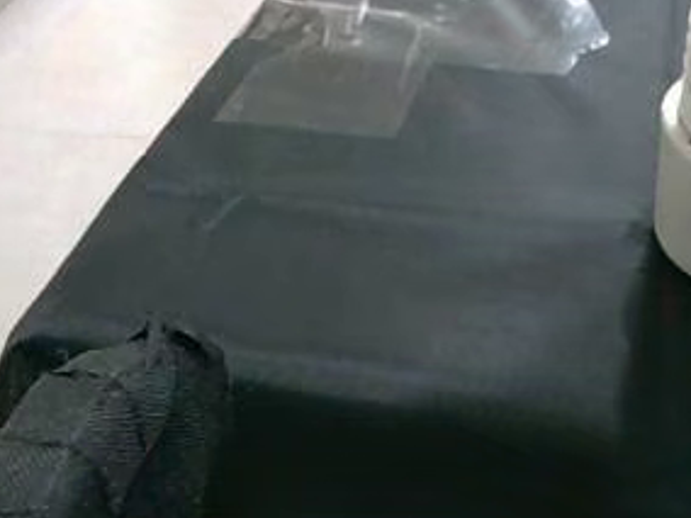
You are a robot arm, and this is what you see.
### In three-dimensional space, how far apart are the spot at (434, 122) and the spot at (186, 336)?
I'd say 20.6 cm.

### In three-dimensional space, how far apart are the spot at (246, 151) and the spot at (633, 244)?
I'd say 11.4 cm.

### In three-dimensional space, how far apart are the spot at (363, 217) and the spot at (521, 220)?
I'd say 4.1 cm.

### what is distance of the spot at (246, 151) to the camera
Somewhere near 28.9 cm.

